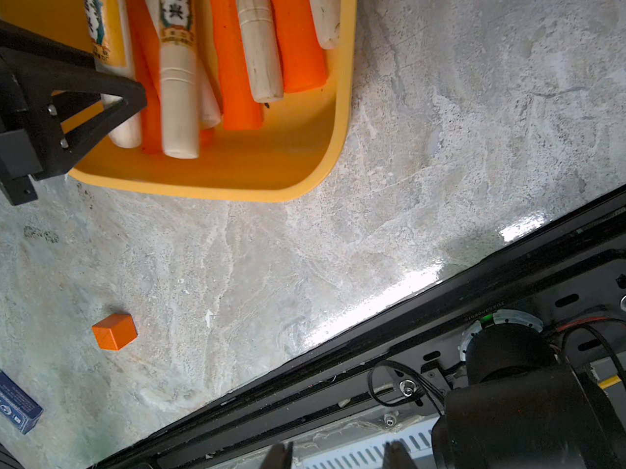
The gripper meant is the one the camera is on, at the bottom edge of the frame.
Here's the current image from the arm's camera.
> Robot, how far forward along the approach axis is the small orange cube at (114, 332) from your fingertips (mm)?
244 millimetres
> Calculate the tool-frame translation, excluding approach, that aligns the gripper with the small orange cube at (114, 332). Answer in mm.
left 250 millimetres, down 139 millimetres
